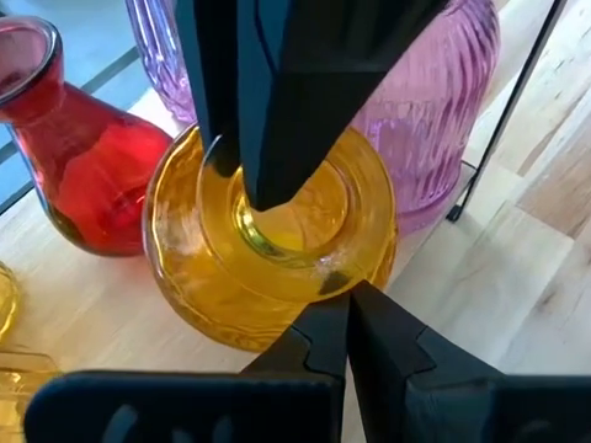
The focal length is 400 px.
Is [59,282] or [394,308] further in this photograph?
[59,282]

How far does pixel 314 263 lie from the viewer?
0.10 metres

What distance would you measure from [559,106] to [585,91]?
0.078ft

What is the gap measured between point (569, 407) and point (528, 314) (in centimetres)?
20.2

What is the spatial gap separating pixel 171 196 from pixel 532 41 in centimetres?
32.2

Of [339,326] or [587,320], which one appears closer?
[339,326]

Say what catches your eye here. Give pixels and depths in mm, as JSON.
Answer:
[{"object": "red vase", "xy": [78, 160], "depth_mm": 158}]

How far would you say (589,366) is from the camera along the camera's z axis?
0.626ft

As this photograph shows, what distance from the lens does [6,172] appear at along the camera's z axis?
1.51 metres

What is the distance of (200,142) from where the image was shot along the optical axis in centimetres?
9.7

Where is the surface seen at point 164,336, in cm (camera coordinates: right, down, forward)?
(-6.1, 5.3, 18.7)

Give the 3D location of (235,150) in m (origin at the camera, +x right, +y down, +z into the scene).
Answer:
(-0.014, -0.016, 0.093)

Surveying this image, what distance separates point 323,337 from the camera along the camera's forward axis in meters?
0.07

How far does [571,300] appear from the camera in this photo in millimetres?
207

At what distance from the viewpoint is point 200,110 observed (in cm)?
8.8

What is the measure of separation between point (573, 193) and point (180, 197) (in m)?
0.24

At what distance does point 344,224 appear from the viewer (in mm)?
99

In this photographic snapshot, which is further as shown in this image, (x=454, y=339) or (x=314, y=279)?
(x=454, y=339)
